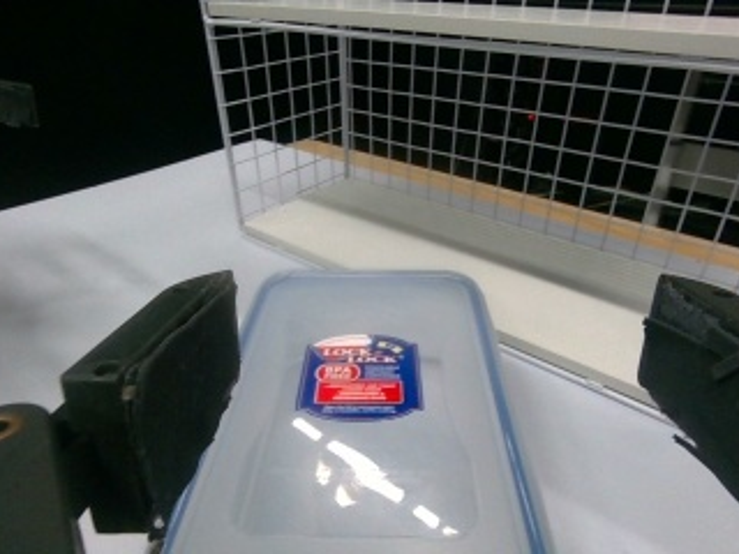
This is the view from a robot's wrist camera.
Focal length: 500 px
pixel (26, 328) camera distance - 36 centimeters
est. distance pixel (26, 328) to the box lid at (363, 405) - 29 centimeters
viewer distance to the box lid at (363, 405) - 20 centimeters
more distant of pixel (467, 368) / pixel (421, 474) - pixel (467, 368)
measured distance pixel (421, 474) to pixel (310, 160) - 56 centimeters
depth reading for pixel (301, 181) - 61 centimeters
